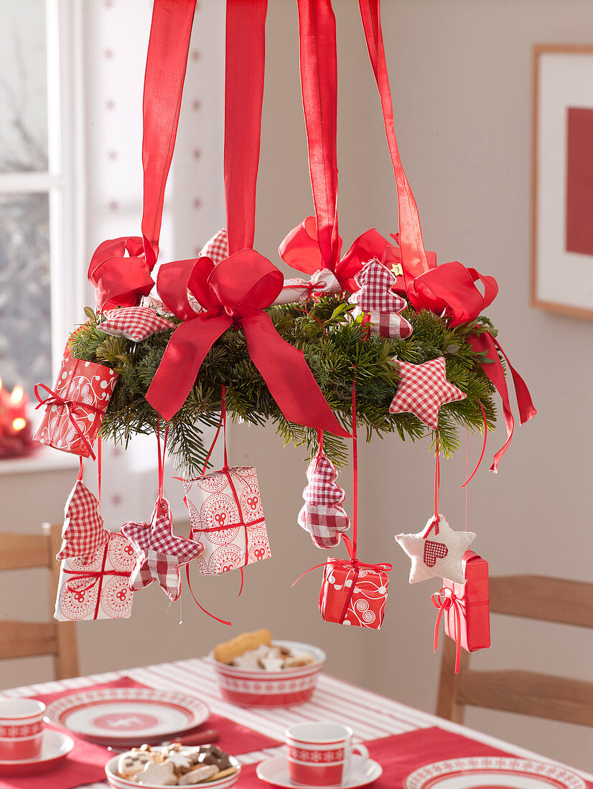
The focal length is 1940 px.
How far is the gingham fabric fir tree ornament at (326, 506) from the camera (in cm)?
185.4
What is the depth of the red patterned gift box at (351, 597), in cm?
187.9
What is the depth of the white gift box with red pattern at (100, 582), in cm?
192.9
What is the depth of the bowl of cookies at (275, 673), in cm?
257.7
